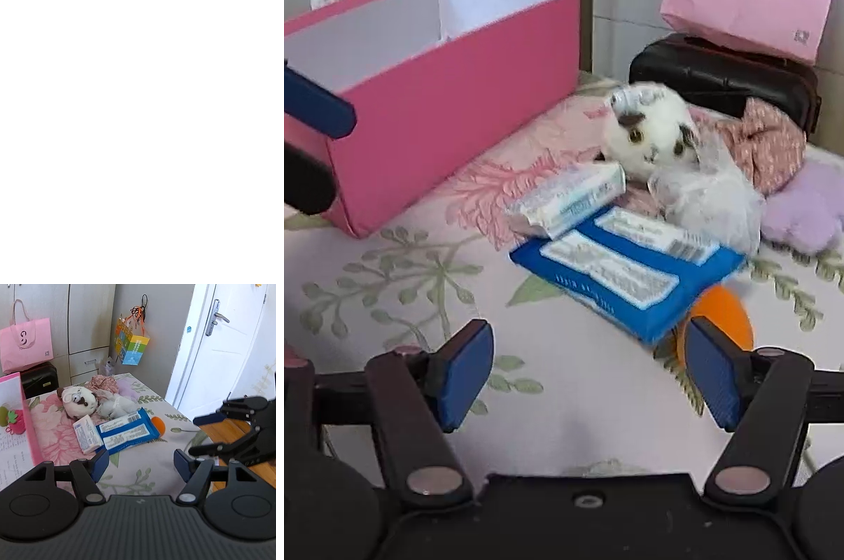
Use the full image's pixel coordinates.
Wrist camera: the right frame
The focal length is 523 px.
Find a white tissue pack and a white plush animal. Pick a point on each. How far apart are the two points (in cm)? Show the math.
White tissue pack: at (571, 197), depth ≈ 34.1 cm
White plush animal: at (652, 130), depth ≈ 36.5 cm
Difference across the image ≈ 7.4 cm
Depth difference = 36.5 − 34.1 = 2.4 cm
Total distance = √(difference across the image² + depth difference²) = √(7.4² + 2.4²) = 7.8 cm
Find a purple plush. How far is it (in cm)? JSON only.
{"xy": [817, 202], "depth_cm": 33.8}
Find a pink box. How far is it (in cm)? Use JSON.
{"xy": [438, 95], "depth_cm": 36.0}
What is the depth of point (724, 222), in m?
0.303
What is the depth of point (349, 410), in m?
0.082
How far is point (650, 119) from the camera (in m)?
0.368
